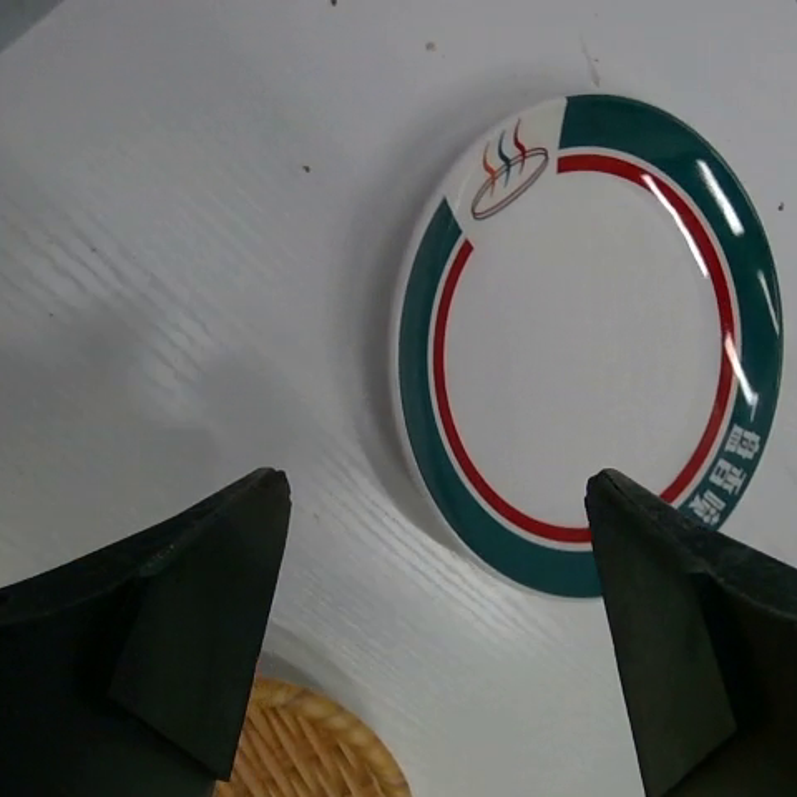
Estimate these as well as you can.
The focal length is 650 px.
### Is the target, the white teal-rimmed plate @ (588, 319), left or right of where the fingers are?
right

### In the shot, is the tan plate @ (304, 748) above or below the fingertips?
below

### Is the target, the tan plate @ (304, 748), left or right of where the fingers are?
left

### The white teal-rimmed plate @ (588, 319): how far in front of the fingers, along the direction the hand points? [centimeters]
12.9 cm

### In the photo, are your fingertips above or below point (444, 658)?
above

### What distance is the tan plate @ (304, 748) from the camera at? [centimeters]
21.4 cm

